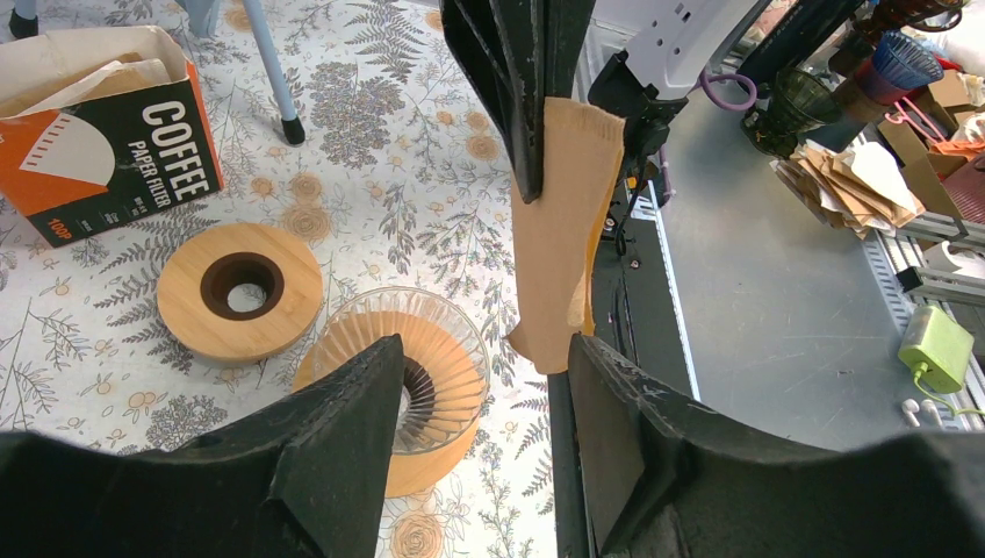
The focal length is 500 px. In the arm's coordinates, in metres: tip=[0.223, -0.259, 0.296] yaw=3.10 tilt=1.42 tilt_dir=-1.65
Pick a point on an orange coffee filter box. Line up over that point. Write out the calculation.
Orange coffee filter box: at (107, 151)
Spot straight below the gripper: (409, 465)
Offset right in the image: about -0.233 m
Offset up in the image: about 0.199 m
Image right, in the arm's axes = (cos(yaw), sin(yaw)) = (cos(3.10), sin(3.10)) = (-0.999, 0.042)
Image up, in the arm's axes = (-sin(yaw), cos(yaw)) = (-0.042, -0.999)
Move = offset right * image right + offset up * image up = -0.233 * (-0.999, 0.042) + 0.199 * (-0.042, -0.999) = (0.224, -0.209) m
Goal = tip + move = (0.223, -0.259) + (0.224, -0.209) = (0.447, -0.468) m
Length of the move = sqrt(0.224^2 + (-0.209)^2) = 0.306 m
Already lined up (within 0.02 m)? 0.306 >= 0.02, so no
